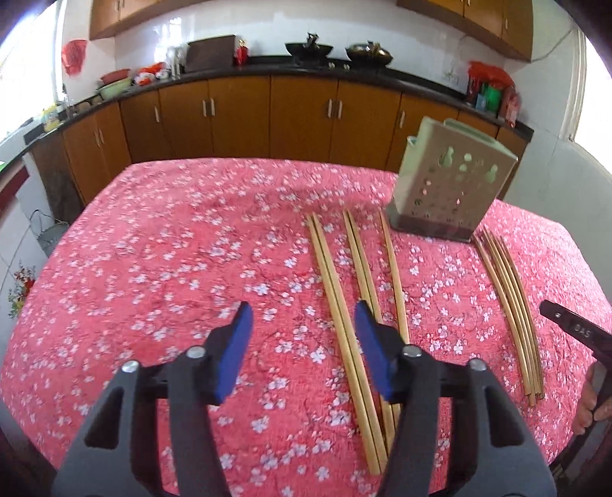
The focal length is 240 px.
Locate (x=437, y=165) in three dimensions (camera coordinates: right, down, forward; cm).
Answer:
(13.9, -8.7, 20.5)

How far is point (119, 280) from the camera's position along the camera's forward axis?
0.186 metres

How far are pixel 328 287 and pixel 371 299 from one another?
40mm

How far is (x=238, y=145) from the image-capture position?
134.9 cm

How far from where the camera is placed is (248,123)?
48.93 inches

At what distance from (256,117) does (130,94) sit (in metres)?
0.976

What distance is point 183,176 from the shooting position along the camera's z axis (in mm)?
331

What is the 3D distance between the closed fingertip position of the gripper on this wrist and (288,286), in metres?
0.075

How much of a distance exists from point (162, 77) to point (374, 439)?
229.4 cm

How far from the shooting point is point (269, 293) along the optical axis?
0.653ft

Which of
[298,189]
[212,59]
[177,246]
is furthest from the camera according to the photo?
[212,59]

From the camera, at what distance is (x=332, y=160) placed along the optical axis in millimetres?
1410

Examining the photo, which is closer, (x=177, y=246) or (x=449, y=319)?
(x=449, y=319)

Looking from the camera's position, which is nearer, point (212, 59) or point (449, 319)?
point (449, 319)

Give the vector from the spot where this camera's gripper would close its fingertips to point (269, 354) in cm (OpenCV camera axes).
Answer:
(-2.6, 4.3, 3.0)

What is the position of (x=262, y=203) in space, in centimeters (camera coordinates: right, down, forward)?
(-5.2, -5.8, 28.9)

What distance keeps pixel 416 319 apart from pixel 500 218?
0.341 meters

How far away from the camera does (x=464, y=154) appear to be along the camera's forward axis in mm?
187

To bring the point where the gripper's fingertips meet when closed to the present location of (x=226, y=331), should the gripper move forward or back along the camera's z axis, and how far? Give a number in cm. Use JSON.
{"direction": "back", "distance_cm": 4.2}

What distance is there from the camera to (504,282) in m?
0.219

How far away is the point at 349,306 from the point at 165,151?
1.722 m

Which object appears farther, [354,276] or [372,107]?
[372,107]

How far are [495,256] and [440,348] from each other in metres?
0.187

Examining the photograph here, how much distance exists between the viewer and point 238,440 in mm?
112

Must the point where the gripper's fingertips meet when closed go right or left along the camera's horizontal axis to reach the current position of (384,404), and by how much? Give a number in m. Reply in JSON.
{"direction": "right", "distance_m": 0.057}

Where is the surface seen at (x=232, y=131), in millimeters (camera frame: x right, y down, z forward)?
(-446, -730, 1278)

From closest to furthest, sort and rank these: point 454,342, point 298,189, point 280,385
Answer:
1. point 280,385
2. point 454,342
3. point 298,189
